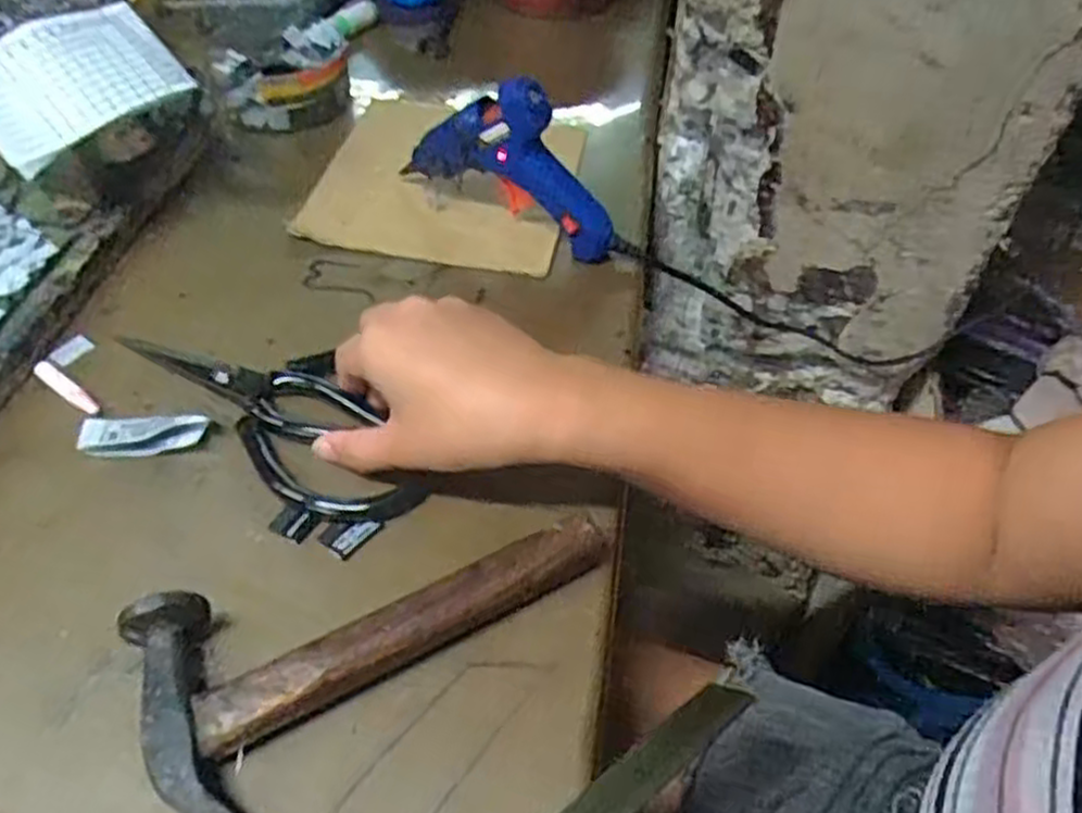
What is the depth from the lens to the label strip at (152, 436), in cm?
39.3
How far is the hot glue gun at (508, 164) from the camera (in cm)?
47.0
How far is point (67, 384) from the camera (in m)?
0.407
